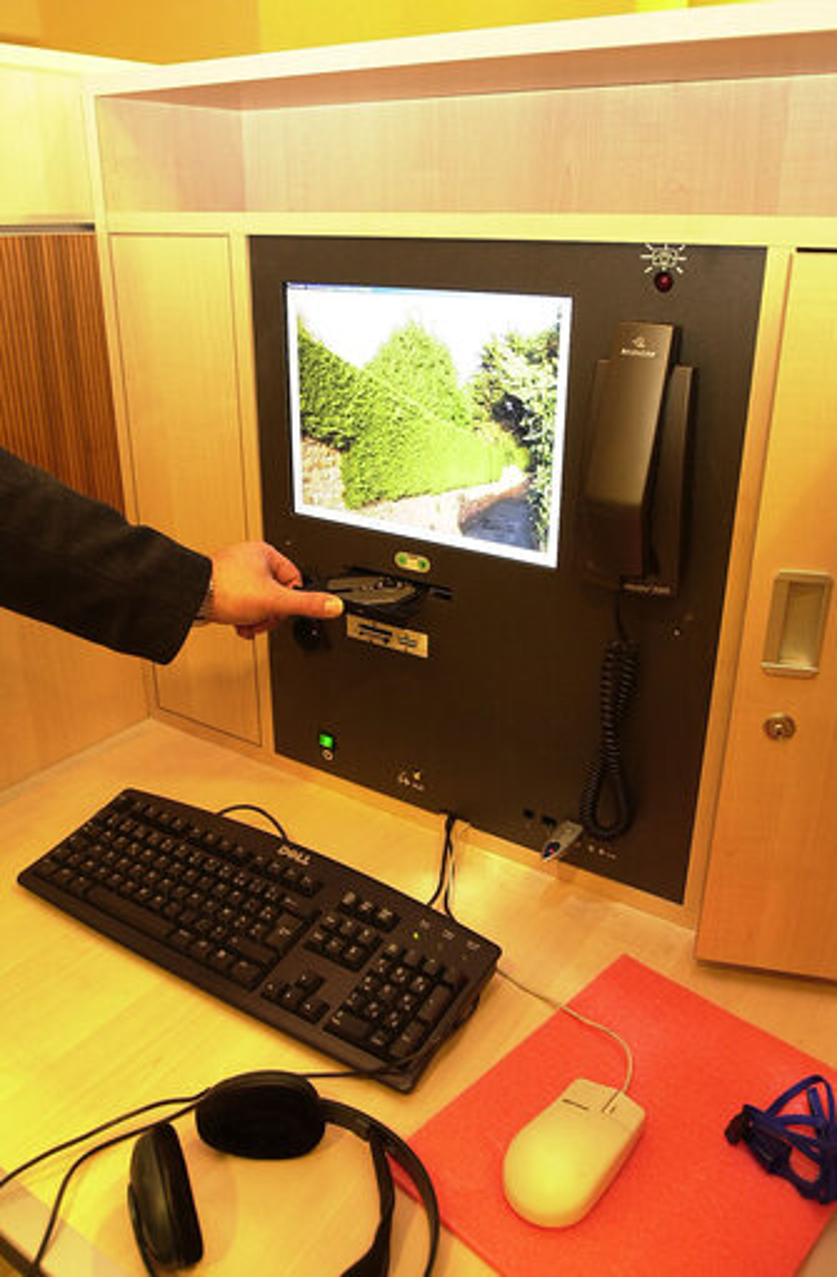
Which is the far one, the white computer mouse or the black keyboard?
black keyboard

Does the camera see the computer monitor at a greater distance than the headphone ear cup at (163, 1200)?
yes

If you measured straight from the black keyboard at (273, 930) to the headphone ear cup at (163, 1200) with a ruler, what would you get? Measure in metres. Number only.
0.27

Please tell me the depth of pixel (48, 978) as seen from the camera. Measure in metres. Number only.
1.22

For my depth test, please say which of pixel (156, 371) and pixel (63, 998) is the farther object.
pixel (156, 371)

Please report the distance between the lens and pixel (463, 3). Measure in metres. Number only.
1.49

